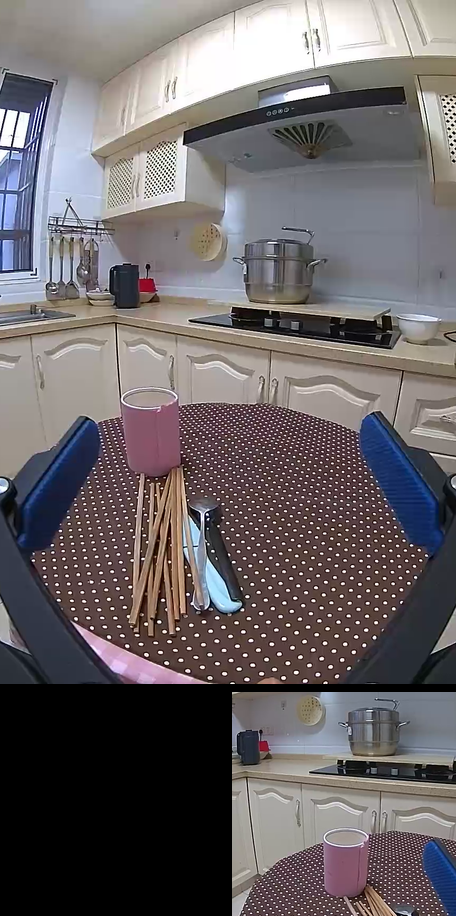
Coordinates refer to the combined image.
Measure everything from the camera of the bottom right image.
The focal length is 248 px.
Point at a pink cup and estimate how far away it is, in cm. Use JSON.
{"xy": [345, 862], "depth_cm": 39.9}
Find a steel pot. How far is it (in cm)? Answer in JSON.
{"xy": [373, 732], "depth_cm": 120.2}
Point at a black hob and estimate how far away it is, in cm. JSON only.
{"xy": [389, 772], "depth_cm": 111.1}
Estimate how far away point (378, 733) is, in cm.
120.0
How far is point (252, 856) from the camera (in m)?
1.478
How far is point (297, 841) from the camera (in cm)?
128.5
